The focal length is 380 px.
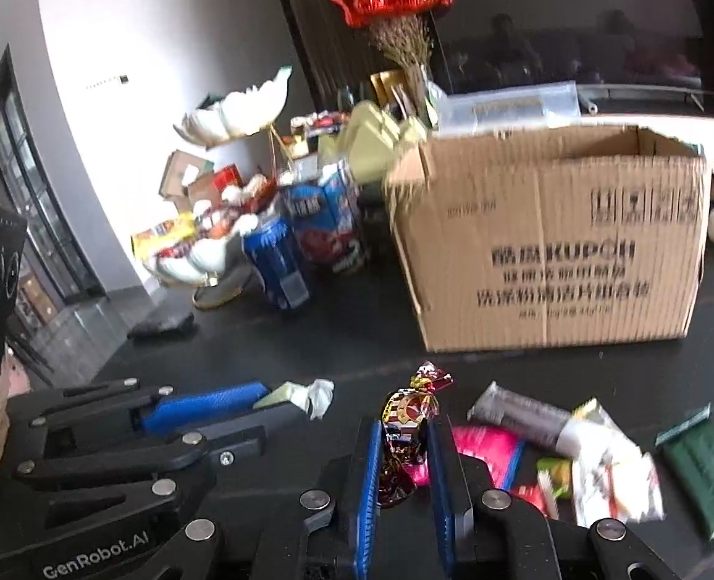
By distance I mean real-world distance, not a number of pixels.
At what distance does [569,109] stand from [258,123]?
1.476 feet

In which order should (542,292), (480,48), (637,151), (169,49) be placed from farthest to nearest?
1. (169,49)
2. (480,48)
3. (637,151)
4. (542,292)

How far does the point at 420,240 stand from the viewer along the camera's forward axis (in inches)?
10.22

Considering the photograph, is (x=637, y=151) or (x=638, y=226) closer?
(x=638, y=226)

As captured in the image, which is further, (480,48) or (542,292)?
(480,48)

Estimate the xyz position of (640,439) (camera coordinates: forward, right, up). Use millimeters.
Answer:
(184, 185, -96)

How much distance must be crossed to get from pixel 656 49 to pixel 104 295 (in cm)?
360.1

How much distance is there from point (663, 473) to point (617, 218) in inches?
6.61

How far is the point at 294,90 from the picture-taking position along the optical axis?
11.056 feet

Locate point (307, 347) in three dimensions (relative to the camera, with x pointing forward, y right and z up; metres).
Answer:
(0.394, -0.052, -0.059)

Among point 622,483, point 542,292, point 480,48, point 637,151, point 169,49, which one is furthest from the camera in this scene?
point 169,49

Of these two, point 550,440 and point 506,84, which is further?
point 506,84

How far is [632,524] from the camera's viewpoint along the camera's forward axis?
0.469 ft

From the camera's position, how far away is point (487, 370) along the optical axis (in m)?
0.287

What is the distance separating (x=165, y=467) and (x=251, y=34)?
12.024 feet

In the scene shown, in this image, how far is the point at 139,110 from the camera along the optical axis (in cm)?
195.0

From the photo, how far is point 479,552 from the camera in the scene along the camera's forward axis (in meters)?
0.059

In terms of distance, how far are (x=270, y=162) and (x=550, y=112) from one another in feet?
9.479

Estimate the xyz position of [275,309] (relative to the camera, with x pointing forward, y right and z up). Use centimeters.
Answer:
(48.4, -10.6, -2.3)

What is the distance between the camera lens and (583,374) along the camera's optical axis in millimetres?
248

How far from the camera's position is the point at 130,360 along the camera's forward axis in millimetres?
519

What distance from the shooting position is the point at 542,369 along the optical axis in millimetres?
267

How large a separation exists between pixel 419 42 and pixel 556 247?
4.989ft
